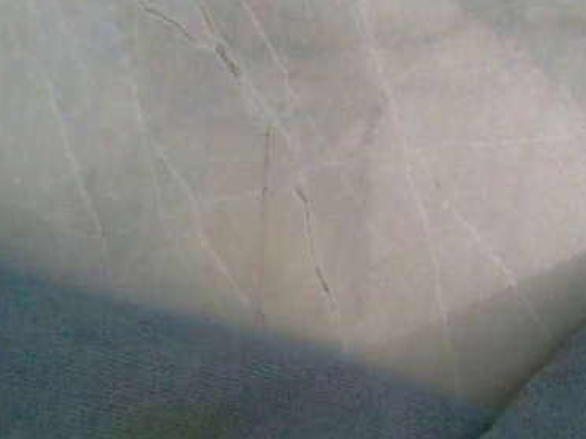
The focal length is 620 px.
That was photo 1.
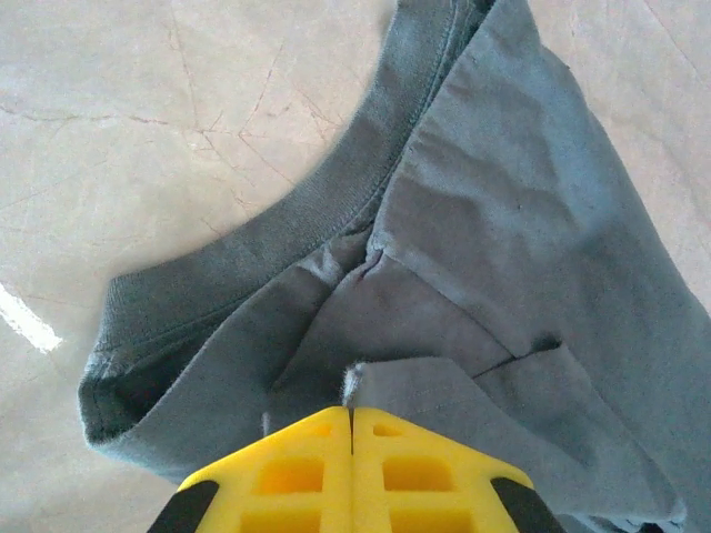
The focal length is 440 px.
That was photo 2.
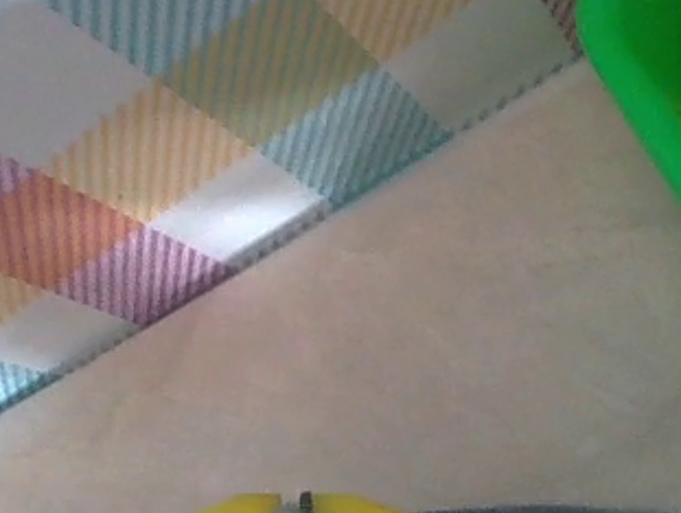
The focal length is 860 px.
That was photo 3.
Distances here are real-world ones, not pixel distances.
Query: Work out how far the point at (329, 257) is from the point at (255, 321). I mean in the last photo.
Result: 6.5cm
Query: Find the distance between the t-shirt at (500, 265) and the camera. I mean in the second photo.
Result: 20.1cm
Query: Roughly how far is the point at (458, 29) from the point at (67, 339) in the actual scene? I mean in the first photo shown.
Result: 7.7cm
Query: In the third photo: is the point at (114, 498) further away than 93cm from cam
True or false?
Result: False
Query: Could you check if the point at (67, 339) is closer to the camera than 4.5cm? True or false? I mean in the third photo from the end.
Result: False
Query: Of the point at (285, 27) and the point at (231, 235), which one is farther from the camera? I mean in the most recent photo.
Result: The point at (231, 235)
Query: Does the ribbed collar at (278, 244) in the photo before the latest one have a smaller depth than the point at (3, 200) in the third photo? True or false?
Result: True
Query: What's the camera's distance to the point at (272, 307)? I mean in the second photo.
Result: 16.9cm
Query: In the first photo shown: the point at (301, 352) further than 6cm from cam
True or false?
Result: True
